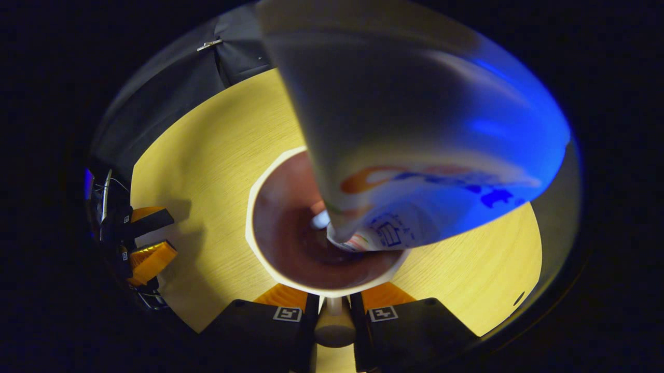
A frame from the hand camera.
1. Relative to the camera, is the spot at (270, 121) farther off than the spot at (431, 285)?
yes
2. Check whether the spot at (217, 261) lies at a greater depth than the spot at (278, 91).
no
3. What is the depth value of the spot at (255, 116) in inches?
9.8 inches
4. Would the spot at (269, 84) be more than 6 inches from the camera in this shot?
yes
